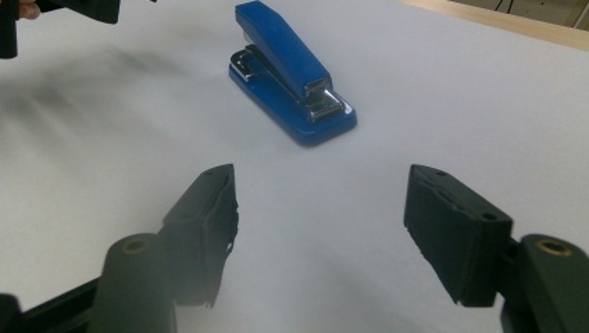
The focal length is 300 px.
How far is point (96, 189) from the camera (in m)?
0.194
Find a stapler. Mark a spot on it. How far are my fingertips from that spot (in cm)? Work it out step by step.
Where the fingertips would meet: pixel (317, 183), depth ≈ 11.2 cm
Stapler: pixel (292, 74), depth ≈ 20.9 cm
Forward = object depth - fingertip depth = 20.9 - 11.2 = 9.7 cm
Right of the fingertips ≈ -1.0 cm
Down from the fingertips ≈ -7.0 cm
Total distance = sqrt(forward^2 + right^2 + down^2) = sqrt(9.7^2 + (-1.0)^2 + (-7.0)^2) = 12.0 cm
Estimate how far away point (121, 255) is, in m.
0.061
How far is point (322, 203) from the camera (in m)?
0.176
